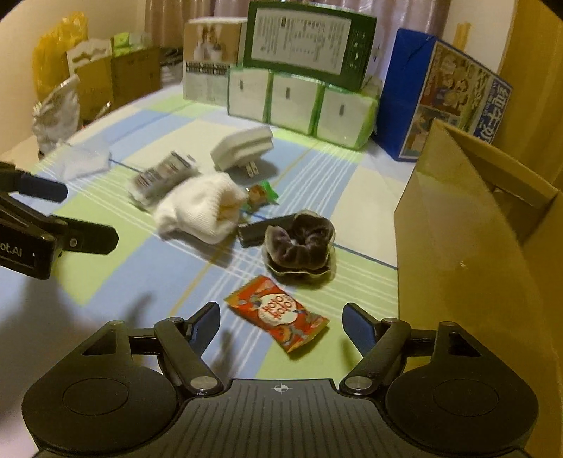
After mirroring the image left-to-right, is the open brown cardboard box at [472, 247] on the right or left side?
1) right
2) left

2

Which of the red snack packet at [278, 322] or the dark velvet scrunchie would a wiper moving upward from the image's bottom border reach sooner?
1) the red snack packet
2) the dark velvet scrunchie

1

